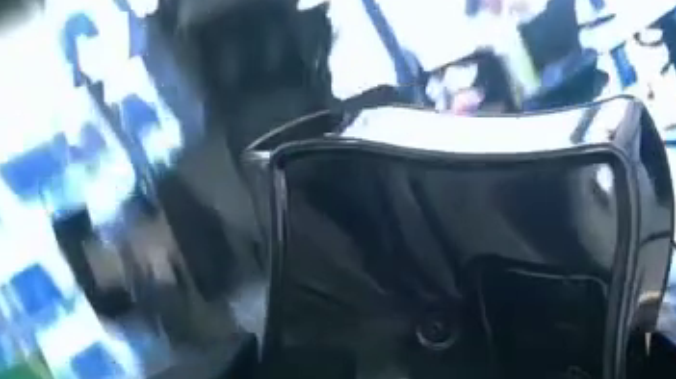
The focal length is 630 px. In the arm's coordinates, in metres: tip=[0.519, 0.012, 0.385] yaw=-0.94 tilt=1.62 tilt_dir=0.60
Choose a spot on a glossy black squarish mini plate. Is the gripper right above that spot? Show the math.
Glossy black squarish mini plate: at (449, 304)
Where the gripper would land: (466, 355)
Error right in the image ≈ 0.004 m
Error up in the image ≈ -0.010 m, after correcting for the viewing angle (in raw pixels, the point is above the landing spot)
Image right, in the arm's axes = (cos(yaw), sin(yaw)) = (cos(-0.94), sin(-0.94)) = (0.590, -0.808)
Image up, in the arm's axes = (-sin(yaw), cos(yaw)) = (0.808, 0.590)
Move = error right × image right + error up × image up = 0.004 × (0.590, -0.808) + (-0.010) × (0.808, 0.590) = (-0.006, -0.009) m
Target = tip + move = (0.519, 0.012) + (-0.006, -0.009) = (0.513, 0.003) m
Distance to move = √((-0.006)² + (-0.009)²) = 0.011 m
Lined up (within 0.02 m)? 0.011 < 0.02, so yes
